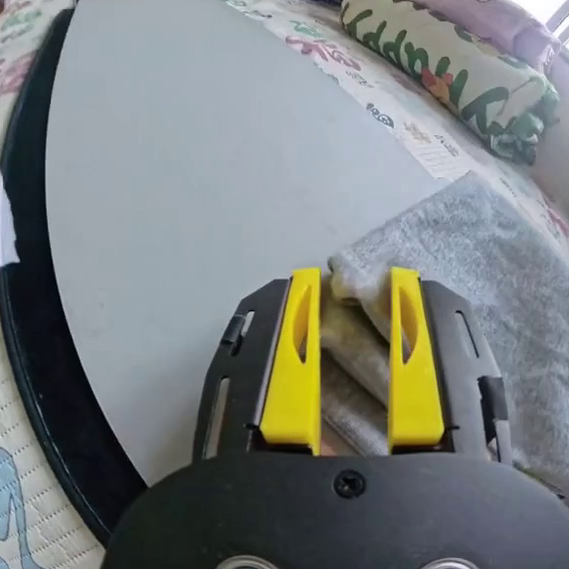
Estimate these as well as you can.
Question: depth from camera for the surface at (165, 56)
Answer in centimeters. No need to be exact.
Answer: 42 cm

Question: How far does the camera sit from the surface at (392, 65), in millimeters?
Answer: 1030 mm

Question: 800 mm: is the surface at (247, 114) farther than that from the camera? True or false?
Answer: false

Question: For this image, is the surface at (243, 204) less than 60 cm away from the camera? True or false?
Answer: true

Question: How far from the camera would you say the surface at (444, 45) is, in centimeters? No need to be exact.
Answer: 78 cm

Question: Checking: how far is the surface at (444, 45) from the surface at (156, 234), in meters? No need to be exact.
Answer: 1.34 m

